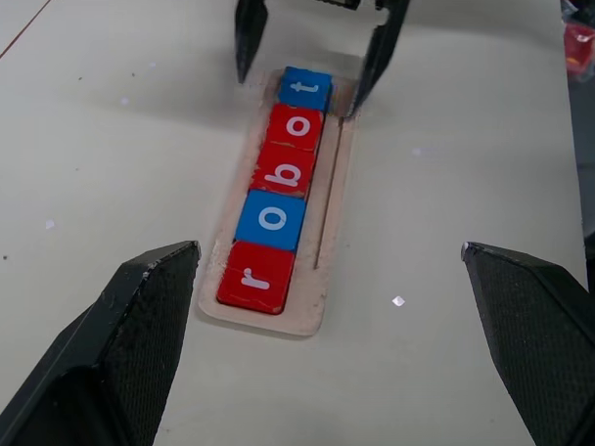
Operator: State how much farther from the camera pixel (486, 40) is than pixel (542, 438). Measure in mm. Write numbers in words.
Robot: Two hundred seventeen millimetres.
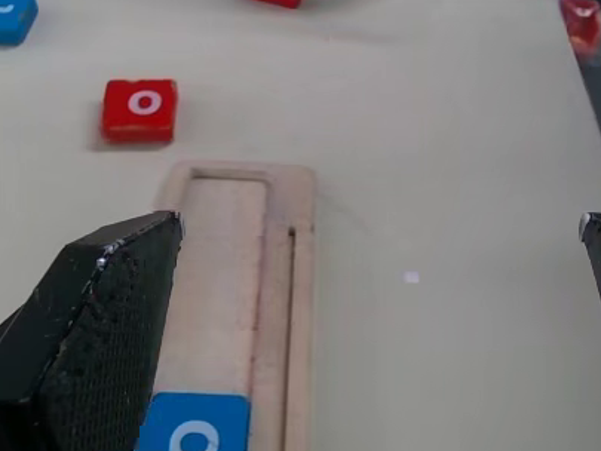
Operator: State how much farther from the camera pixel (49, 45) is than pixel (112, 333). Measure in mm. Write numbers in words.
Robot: Two hundred four millimetres.
